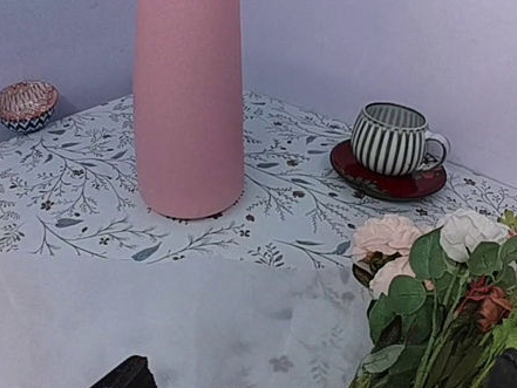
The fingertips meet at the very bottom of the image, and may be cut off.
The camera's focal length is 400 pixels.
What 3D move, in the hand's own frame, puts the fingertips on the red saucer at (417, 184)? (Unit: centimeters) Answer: right: 12.9 centimeters / down: 13.5 centimeters / forward: 38.5 centimeters
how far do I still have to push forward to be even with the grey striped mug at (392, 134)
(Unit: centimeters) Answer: approx. 38.8 centimeters
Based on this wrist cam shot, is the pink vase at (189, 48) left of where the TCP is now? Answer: yes
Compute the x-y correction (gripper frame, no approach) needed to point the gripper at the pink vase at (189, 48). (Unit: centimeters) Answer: left: 10.9 centimeters / up: 5.1 centimeters
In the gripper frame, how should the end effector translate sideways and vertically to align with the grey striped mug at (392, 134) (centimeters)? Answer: right: 9.1 centimeters / down: 6.9 centimeters
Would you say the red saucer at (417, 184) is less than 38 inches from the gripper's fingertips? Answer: yes
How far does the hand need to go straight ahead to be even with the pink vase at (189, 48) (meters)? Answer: approx. 0.272 meters
